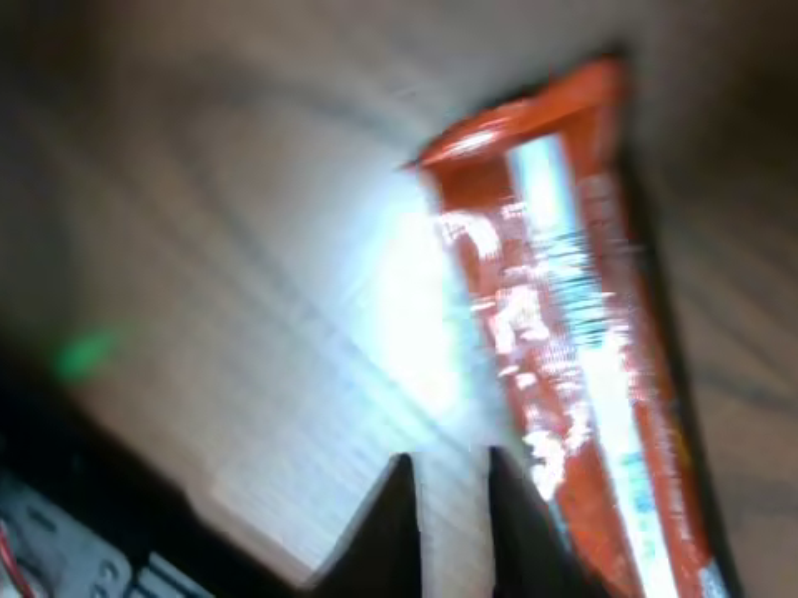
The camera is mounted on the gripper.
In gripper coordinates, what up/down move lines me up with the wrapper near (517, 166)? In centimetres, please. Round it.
up 4 centimetres

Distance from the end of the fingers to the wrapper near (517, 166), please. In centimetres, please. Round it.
8 centimetres

